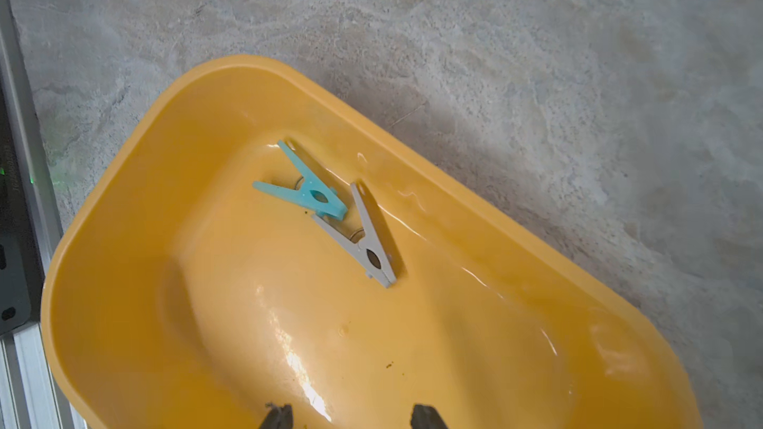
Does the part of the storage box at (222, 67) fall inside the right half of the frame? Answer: no
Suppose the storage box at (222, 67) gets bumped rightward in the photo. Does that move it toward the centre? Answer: yes
